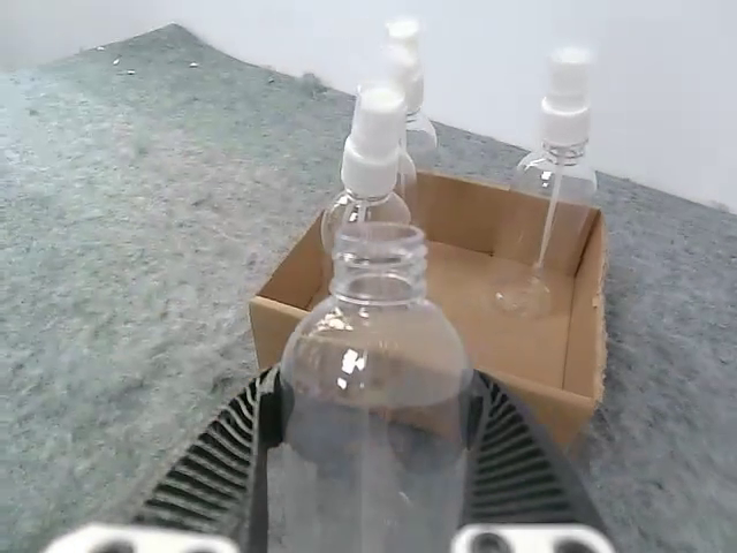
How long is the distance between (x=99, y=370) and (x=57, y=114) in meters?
0.352

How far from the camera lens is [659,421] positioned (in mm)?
264

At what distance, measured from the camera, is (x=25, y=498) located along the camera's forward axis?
22.0 centimetres

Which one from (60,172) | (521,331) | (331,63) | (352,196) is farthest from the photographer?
(331,63)

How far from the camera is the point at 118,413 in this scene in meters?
0.254

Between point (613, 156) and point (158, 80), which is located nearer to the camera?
point (613, 156)

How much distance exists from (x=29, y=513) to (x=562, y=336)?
275 mm

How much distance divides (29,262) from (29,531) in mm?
191

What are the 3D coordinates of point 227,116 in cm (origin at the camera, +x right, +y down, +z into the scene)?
(-15.0, -15.9, 51.6)

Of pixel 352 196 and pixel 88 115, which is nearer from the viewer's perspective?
pixel 352 196

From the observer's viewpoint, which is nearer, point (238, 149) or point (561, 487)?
point (561, 487)

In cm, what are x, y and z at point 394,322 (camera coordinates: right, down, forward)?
(0.3, 1.0, 11.5)

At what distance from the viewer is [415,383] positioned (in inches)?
4.39

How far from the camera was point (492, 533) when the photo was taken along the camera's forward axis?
75 mm

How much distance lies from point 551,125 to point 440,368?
16.9 cm

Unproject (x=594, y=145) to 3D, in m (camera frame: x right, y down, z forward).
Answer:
(0.188, -0.115, 0.455)

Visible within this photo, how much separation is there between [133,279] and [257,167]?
156 mm

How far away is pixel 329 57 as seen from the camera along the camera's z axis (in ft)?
1.859

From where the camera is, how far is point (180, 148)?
46.5 cm

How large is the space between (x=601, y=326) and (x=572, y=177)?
75mm

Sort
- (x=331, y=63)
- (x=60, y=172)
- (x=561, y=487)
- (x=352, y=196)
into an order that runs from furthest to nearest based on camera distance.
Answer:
(x=331, y=63)
(x=60, y=172)
(x=352, y=196)
(x=561, y=487)

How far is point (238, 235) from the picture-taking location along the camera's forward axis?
0.368 m

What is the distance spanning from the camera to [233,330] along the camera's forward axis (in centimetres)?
29.9
